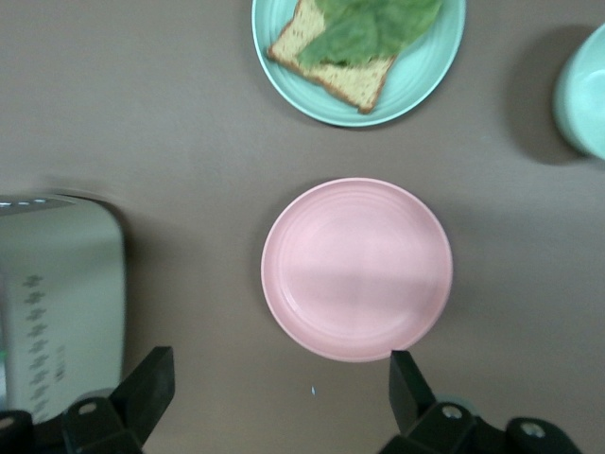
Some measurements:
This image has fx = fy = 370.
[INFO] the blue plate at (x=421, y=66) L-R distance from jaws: Right 5 in.
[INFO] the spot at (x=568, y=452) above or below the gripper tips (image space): Below.
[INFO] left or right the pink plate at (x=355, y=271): Right.
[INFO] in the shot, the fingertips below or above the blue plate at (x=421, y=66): Below.
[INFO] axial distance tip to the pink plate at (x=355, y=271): 10 in.
